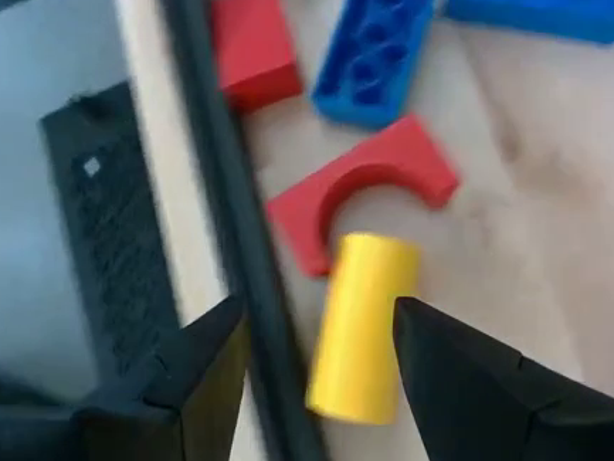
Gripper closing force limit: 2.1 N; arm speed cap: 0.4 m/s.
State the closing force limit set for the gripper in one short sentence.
The gripper's closing force limit is 2.1 N.
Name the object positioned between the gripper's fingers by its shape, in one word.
Cylinder
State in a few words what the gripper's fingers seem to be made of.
Black plastic or rubber
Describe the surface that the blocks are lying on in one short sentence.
The blocks are lying on a pale, light-brown surface that looks like wood.
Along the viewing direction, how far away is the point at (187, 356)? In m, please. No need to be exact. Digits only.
0.07
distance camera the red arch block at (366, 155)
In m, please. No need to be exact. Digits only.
0.16
